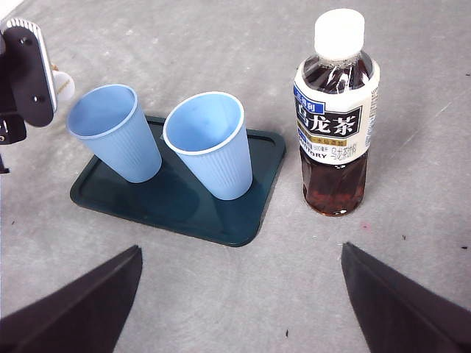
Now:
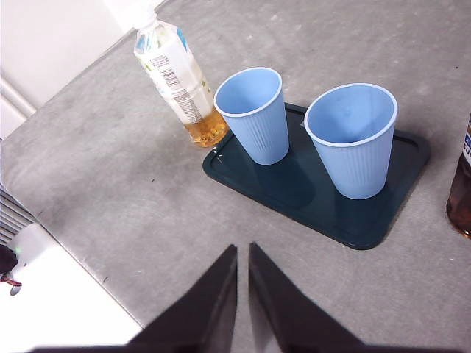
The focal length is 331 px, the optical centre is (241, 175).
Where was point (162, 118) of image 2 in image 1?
[15, 151]
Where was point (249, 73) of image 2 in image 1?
[102, 91]
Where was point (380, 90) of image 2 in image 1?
[228, 97]
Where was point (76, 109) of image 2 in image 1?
out of view
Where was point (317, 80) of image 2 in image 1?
[180, 91]
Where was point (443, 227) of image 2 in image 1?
[304, 210]
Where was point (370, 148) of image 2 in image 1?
[227, 151]
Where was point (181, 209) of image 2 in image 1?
[51, 248]
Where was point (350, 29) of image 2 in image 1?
[204, 40]
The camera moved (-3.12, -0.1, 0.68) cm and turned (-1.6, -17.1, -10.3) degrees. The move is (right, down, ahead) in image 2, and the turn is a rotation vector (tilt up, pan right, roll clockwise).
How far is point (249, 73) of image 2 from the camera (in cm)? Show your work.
Same point in image 1: (102, 91)
Lens distortion: small
Without the rotation = (102, 91) rotated by (1.6, 17.1, 10.3) degrees = (224, 74)
Parallax in x = 224 - 249 = -25 px
Pixels from centre = 224 - 241 = -17 px
Depth = (focal length · move right - pixels from centre · move ahead) / parallax = (331 · (-3.12) - (-17) · 0.68) / (-25) = (-1032.72 - (-11.56)) / (-25) = -1021.16 / (-25) = 40.8 cm
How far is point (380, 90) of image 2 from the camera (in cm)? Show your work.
Same point in image 1: (228, 97)
Lens distortion: small
Without the rotation = (228, 97) rotated by (1.6, 17.1, 10.3) degrees = (345, 92)
Parallax in x = 345 - 380 = -35 px
Pixels from centre = 345 - 241 = 104 px
Depth = (focal length · move right - pixels from centre · move ahead) / parallax = (331 · (-3.12) - 104 · 0.68) / (-35) = (-1032.72 - 70.72) / (-35) = -1103.44 / (-35) = 31.5 cm
